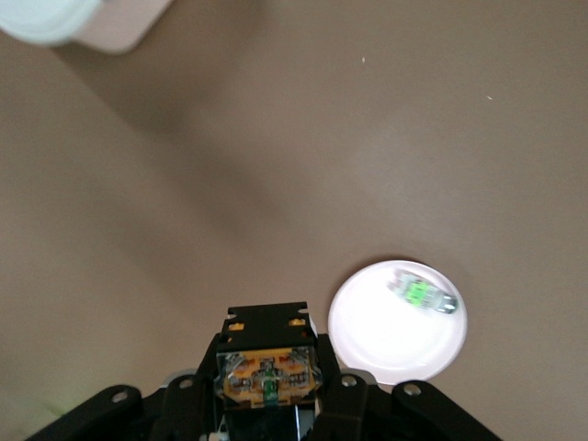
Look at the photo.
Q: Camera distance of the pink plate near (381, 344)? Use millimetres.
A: roughly 513mm
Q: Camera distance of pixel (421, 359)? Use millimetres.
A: roughly 510mm
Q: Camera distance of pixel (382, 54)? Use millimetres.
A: roughly 451mm
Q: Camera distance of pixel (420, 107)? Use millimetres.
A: roughly 458mm
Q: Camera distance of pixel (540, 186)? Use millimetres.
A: roughly 464mm
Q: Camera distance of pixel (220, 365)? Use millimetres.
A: roughly 119mm
